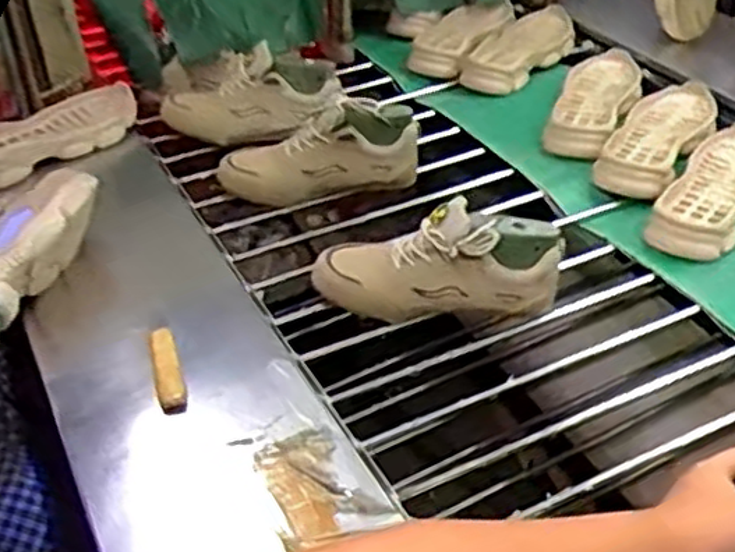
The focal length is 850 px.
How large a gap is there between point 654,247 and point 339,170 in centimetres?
40.3

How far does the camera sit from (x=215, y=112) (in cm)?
119.3

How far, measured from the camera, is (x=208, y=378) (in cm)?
83.6

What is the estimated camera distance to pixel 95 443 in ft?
2.453

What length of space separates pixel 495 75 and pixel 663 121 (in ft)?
0.854

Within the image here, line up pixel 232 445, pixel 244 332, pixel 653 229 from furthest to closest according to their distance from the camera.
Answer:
pixel 653 229, pixel 244 332, pixel 232 445

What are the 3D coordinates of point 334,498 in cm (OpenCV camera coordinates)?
(-2.9, 19.2, 72.8)

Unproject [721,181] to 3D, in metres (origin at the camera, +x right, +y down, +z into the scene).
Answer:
(0.455, -0.121, 1.104)

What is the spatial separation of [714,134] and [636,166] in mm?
141

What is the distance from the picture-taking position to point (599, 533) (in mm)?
530

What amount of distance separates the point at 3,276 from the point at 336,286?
34.0cm

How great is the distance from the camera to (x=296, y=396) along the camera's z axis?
2.714 feet

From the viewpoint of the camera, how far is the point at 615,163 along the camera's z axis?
1.143 meters

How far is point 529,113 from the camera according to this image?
133.0cm

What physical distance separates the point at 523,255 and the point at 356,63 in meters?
0.594

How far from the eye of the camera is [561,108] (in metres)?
1.223

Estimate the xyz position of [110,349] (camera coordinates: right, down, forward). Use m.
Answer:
(-0.259, 0.074, 0.847)

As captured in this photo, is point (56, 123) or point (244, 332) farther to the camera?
point (56, 123)

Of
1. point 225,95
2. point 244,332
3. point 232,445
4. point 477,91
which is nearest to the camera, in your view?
point 232,445

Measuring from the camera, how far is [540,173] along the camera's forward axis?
1163mm

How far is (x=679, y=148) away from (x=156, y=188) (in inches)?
28.27

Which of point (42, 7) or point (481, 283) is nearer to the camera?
point (481, 283)

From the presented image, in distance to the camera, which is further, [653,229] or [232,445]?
[653,229]
